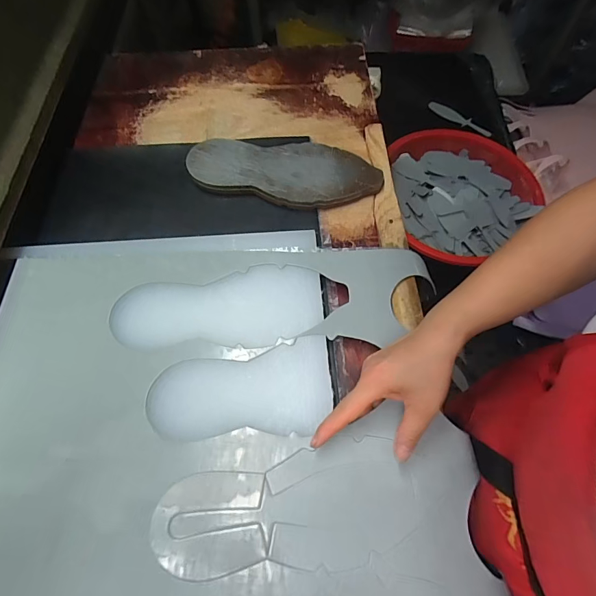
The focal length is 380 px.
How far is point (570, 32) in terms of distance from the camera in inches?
51.56

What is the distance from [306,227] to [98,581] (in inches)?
15.87

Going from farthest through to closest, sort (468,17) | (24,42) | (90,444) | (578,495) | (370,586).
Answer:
(468,17) → (24,42) → (90,444) → (370,586) → (578,495)

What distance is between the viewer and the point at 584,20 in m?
1.275

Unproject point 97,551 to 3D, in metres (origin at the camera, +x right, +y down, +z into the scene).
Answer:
(-0.178, 0.220, 0.360)

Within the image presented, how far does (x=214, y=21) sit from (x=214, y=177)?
1.215 m

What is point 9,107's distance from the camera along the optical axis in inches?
17.66

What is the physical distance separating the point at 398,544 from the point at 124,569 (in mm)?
238

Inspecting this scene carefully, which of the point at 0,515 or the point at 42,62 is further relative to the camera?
the point at 42,62

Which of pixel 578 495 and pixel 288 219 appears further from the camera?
pixel 288 219

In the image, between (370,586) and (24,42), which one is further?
(24,42)

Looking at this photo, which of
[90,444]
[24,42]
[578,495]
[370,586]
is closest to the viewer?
[578,495]

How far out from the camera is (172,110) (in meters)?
0.595

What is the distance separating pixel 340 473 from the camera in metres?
0.381

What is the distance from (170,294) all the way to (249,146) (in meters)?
0.242

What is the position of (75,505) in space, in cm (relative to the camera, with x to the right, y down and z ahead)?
(-20.6, 18.8, 37.2)

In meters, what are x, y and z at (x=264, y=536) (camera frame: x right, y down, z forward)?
(-0.031, 0.208, 0.362)

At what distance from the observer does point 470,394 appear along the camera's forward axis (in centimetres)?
55.7

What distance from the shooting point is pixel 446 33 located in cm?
143.4

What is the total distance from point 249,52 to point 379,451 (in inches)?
26.18

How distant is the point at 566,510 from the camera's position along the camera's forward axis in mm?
227

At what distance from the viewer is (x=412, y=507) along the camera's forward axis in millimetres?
373

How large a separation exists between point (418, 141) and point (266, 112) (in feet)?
1.786
